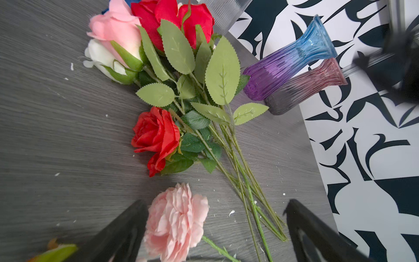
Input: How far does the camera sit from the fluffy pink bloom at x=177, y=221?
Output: 14.9 cm
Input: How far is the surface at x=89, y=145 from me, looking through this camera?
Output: 16.6 cm
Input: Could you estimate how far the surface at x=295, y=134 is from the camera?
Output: 62.2 cm
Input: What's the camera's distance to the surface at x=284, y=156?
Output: 48.7 cm
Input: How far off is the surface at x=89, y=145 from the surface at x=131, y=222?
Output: 13.4 cm
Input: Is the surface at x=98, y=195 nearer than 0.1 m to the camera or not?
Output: No
